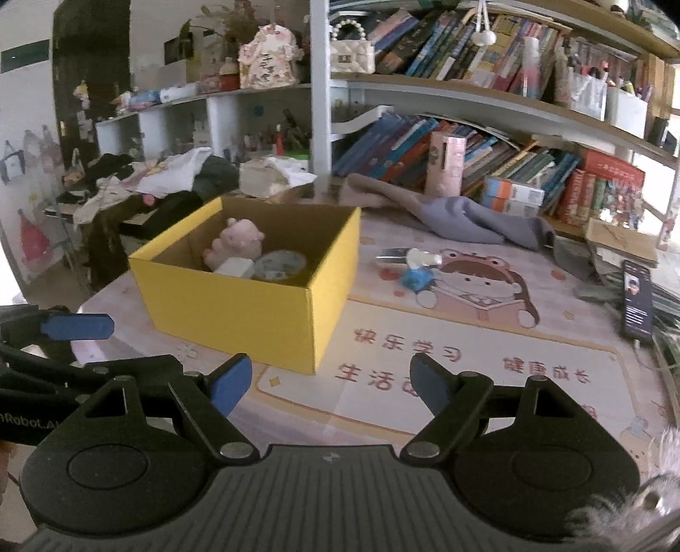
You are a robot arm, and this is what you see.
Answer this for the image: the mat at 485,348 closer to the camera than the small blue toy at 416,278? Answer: yes
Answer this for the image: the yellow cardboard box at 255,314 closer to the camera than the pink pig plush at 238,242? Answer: yes
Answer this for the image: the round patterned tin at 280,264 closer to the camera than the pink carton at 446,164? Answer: yes
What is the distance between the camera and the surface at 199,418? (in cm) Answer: 6.7cm
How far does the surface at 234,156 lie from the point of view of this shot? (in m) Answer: 1.009m
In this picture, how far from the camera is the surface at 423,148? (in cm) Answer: 70.0cm
